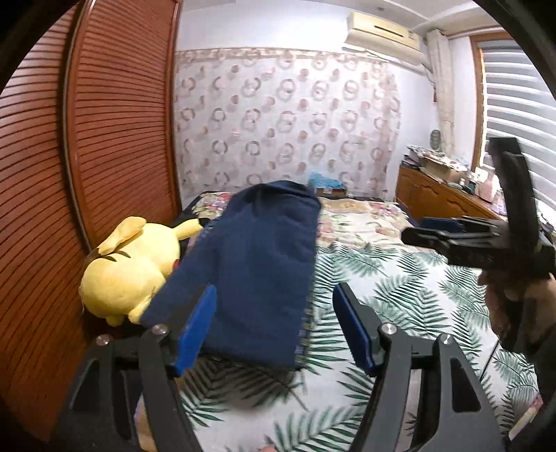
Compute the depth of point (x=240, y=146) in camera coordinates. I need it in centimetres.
188.9
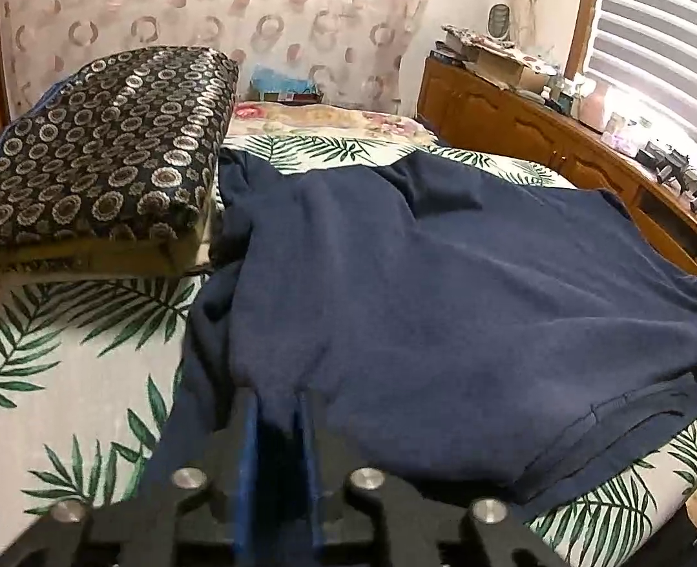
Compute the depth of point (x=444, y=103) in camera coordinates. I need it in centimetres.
207.7
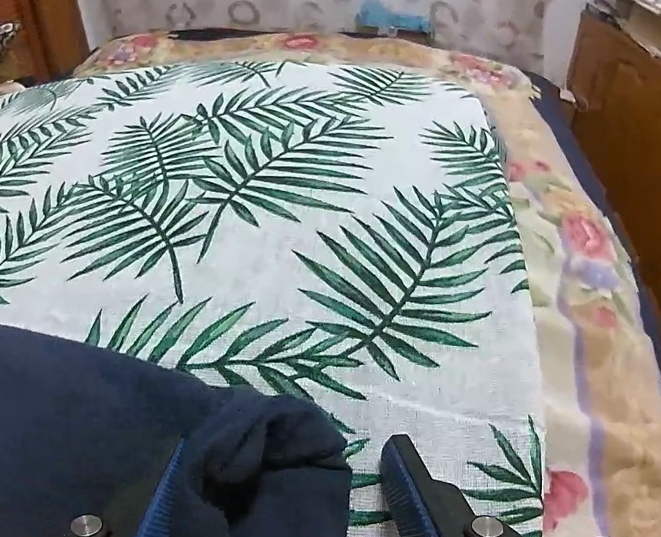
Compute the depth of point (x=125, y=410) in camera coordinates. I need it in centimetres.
11.1
